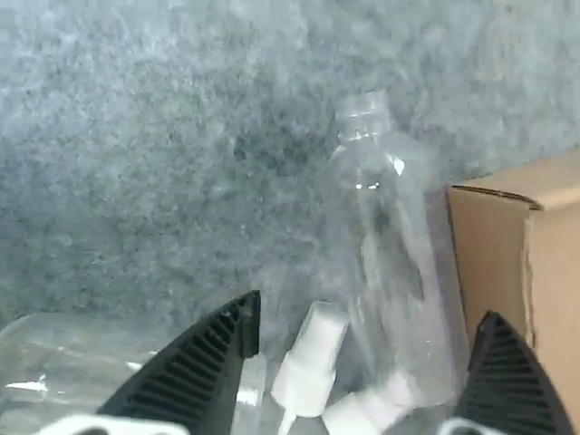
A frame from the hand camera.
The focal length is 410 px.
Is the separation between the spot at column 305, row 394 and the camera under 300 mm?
Yep.
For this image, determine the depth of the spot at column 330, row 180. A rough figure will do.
Approx. 163 mm.
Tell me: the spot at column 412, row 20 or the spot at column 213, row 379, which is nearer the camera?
The spot at column 213, row 379.
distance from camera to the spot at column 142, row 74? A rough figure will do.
Approx. 150 mm.
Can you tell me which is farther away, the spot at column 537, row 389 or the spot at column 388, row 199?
The spot at column 388, row 199.
